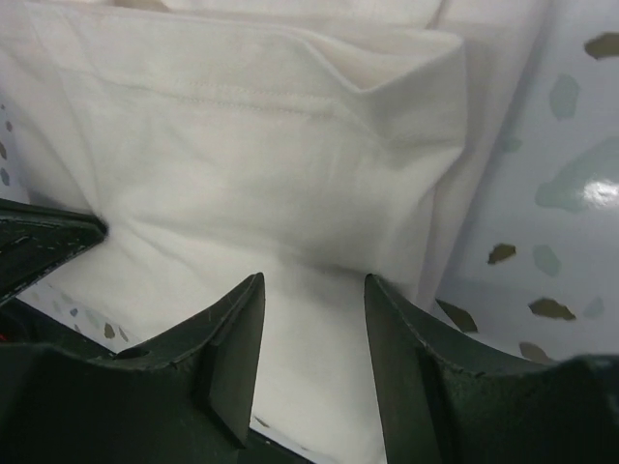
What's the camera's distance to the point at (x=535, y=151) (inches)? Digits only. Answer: 4.4
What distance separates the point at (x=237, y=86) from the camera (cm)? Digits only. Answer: 14.5
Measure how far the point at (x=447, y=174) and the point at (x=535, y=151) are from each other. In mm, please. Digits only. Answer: 26
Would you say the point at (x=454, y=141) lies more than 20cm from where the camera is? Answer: no
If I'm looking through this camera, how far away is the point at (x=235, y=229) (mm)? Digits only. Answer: 176
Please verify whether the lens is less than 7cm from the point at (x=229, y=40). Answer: no
